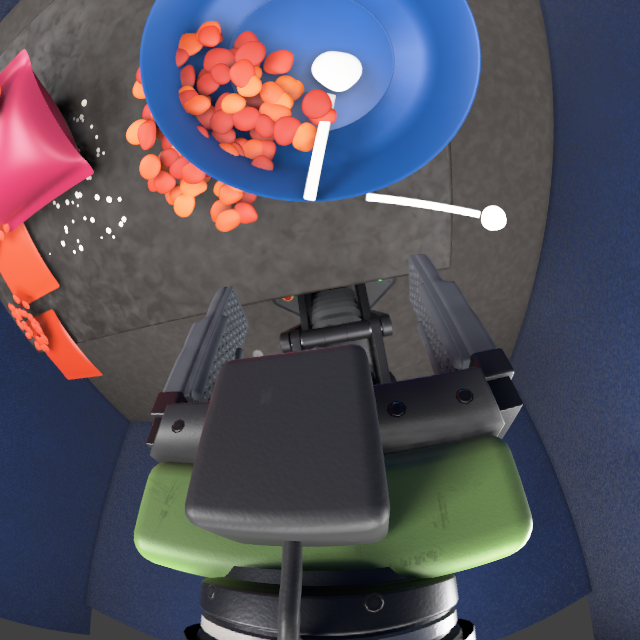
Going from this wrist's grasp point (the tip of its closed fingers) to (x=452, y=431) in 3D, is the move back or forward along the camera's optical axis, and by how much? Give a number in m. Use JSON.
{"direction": "back", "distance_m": 0.099}

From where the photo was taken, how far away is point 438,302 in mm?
110

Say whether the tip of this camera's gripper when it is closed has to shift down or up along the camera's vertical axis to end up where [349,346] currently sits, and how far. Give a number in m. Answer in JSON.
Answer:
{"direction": "down", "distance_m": 0.021}

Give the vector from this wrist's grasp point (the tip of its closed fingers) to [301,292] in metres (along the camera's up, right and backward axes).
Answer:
(0.042, -0.041, -0.452)

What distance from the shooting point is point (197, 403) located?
8.0cm

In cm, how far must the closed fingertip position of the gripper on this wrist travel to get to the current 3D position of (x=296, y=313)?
109.1

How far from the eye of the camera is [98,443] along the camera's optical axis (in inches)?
71.43

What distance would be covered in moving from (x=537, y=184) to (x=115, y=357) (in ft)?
9.354

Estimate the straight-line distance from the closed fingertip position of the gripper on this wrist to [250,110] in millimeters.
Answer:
334

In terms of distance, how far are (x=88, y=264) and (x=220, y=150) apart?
0.454 meters

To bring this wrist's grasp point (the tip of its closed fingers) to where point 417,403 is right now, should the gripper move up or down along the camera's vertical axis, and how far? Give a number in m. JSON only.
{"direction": "down", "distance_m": 0.036}

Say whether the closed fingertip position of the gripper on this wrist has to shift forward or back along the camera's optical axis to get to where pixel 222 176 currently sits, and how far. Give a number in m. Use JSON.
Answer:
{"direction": "forward", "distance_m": 0.177}

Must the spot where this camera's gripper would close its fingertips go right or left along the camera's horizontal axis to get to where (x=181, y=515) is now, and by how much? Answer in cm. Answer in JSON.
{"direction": "left", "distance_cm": 3.4}

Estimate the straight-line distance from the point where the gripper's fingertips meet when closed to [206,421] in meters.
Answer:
0.117

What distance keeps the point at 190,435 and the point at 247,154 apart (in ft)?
1.365

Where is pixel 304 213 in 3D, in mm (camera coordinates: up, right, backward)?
(193, -28, -500)

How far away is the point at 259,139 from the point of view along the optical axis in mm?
365

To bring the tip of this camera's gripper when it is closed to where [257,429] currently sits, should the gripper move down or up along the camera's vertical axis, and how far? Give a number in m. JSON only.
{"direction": "down", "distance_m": 0.034}

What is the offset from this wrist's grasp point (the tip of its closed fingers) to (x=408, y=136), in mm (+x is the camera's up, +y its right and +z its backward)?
(255, 129, -198)

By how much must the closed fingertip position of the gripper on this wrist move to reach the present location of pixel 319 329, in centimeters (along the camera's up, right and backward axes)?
(-3.8, -0.3, -50.7)
